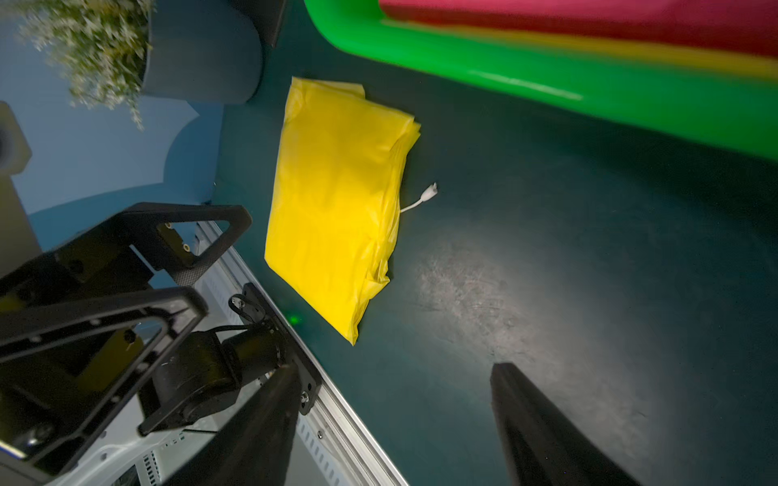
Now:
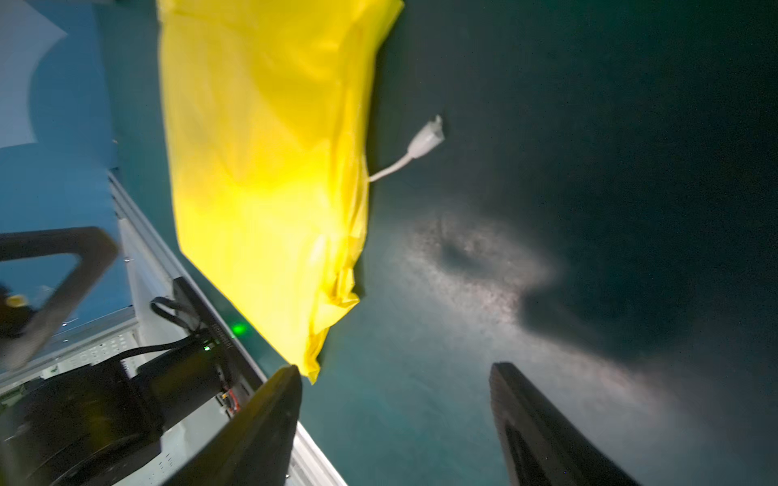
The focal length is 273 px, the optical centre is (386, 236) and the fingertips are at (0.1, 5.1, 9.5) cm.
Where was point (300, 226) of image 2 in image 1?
[359, 237]
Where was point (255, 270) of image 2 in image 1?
[323, 267]
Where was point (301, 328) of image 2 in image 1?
[351, 302]
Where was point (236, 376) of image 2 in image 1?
[290, 354]
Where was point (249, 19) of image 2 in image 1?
[343, 130]
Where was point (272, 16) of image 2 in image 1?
[356, 135]
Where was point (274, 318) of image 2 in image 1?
[332, 298]
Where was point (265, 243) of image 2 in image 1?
[334, 249]
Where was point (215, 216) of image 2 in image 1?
[301, 230]
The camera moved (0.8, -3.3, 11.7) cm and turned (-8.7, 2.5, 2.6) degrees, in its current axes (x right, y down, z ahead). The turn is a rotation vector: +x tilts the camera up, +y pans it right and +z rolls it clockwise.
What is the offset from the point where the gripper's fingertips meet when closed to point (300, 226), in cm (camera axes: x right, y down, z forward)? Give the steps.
Same point in image 1: (359, 237)
Lens distortion: small
Without the rotation = (359, 237) rotated by (8.7, -2.5, -2.6) degrees = (346, 197)
Disparity in x = 346 - 300 = 46 px
Pixels from centre = 346 - 386 = -40 px
Depth = (focal length * move right - pixels from centre * move ahead) / disparity = (273 * 0.8 - (-40) * 11.7) / 46 = (218.4 - (-468)) / 46 = 686.4 / 46 = 14.9 cm
Right of the camera = (x - centre x) * depth / focal length = (300 - 386) * 14.9 / 273 = -4.7 cm
Down from the camera = (y - centre y) * depth / focal length = (226 - 236) * 14.9 / 273 = -0.5 cm
Offset = (right, down, depth) - fingertips = (-4.7, -0.5, 14.9) - (0.1, 5.1, 9.5) = (-4.8, -5.6, 5.4) cm
Is that point where the fingertips would close? no
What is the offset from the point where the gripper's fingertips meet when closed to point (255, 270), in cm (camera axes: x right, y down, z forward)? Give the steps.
Same point in image 1: (323, 267)
Lens distortion: small
Without the rotation = (323, 267) rotated by (8.7, -2.5, -2.6) degrees = (311, 229)
Disparity in x = 311 - 255 = 56 px
Pixels from centre = 311 - 386 = -75 px
Depth = (focal length * move right - pixels from centre * move ahead) / disparity = (273 * 0.8 - (-75) * 11.7) / 56 = (218.4 - (-877.5)) / 56 = 1095.9 / 56 = 19.6 cm
Right of the camera = (x - centre x) * depth / focal length = (255 - 386) * 19.6 / 273 = -9.4 cm
Down from the camera = (y - centre y) * depth / focal length = (270 - 236) * 19.6 / 273 = 2.4 cm
Offset = (right, down, depth) - fingertips = (-9.4, 2.4, 19.6) - (0.1, 5.1, 9.5) = (-9.5, -2.7, 10.1) cm
Is that point where the fingertips would close? no
